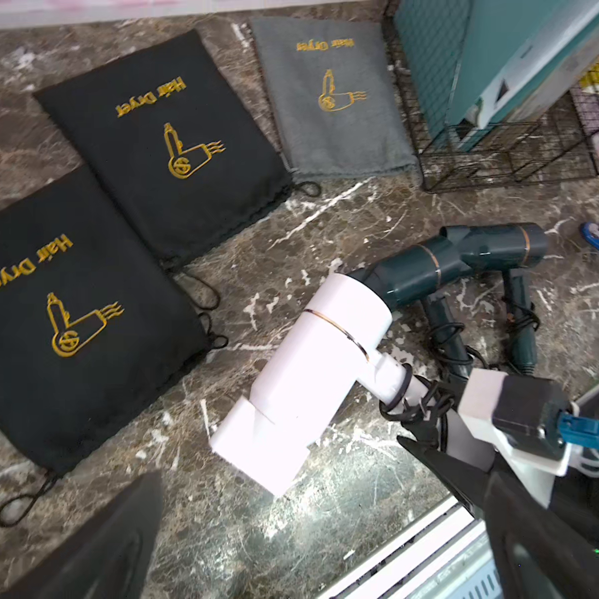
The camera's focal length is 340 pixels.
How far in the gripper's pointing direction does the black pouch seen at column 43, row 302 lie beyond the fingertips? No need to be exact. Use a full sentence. Ignoring sideways offset, the black pouch seen at column 43, row 302 is ahead of the fingertips along the gripper's axis by 25 cm.
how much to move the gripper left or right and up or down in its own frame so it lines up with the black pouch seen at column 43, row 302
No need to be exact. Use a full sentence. To center the black pouch seen at column 43, row 302 on the tool axis, the gripper moves 29 cm left and 7 cm down.
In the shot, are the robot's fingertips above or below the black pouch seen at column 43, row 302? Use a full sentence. In the shot, the robot's fingertips are below the black pouch seen at column 43, row 302.
